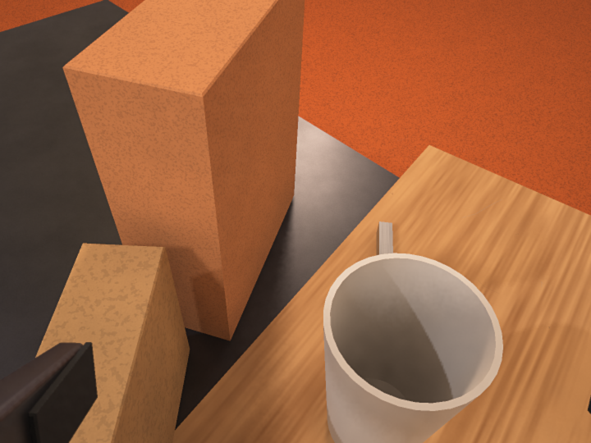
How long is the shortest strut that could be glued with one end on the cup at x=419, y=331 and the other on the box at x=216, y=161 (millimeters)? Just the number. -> 63
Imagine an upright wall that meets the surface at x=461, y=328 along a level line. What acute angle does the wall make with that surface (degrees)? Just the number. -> 6
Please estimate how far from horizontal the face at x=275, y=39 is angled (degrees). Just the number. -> 90
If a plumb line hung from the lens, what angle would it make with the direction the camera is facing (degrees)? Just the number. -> 43
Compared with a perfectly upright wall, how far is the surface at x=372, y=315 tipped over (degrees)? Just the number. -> 6
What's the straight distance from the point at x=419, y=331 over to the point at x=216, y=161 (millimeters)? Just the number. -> 140
